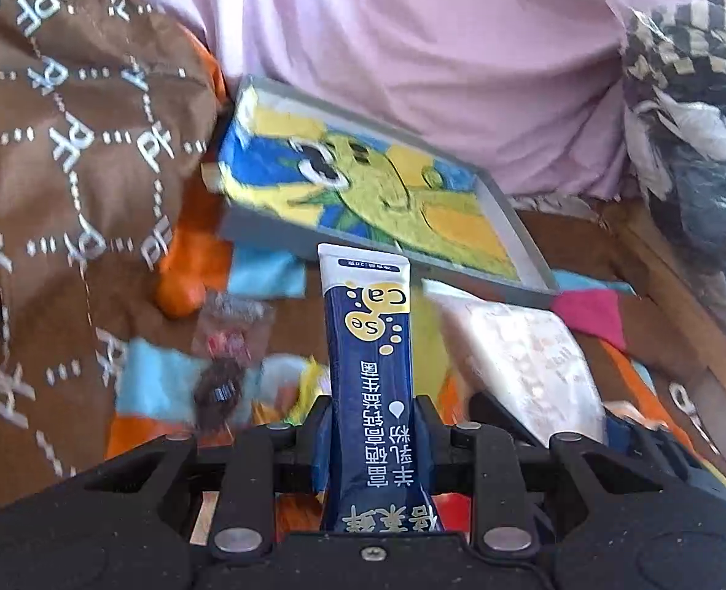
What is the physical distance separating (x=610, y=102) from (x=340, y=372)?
727mm

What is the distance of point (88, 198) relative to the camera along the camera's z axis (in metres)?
0.236

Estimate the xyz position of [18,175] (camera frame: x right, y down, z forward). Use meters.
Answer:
(-0.188, -0.065, 0.192)

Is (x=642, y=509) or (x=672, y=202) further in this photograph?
(x=672, y=202)

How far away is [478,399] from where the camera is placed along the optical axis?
20.4 cm

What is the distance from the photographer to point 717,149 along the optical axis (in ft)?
1.321

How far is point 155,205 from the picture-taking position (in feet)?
0.947

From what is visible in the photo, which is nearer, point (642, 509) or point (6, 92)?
point (642, 509)

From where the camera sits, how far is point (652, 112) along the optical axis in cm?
47.3

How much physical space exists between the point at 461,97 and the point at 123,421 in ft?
1.726

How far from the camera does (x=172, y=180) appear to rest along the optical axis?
30.0cm

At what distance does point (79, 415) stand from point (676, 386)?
0.603 metres

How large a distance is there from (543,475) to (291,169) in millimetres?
396

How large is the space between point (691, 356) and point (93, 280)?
0.660 meters

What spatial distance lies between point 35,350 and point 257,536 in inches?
8.06

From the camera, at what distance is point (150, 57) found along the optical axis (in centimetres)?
27.3

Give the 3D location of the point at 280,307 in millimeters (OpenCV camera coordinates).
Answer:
(-62, 9, 340)

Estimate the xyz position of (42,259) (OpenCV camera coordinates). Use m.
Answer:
(-0.170, -0.019, 0.200)

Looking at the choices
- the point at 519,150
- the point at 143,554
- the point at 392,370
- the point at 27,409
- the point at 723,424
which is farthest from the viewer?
the point at 519,150

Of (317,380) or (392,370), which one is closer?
(392,370)

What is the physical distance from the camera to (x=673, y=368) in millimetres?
471

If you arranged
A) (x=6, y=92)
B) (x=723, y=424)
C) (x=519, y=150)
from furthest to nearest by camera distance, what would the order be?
(x=519, y=150)
(x=723, y=424)
(x=6, y=92)

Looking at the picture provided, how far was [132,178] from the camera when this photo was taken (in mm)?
267
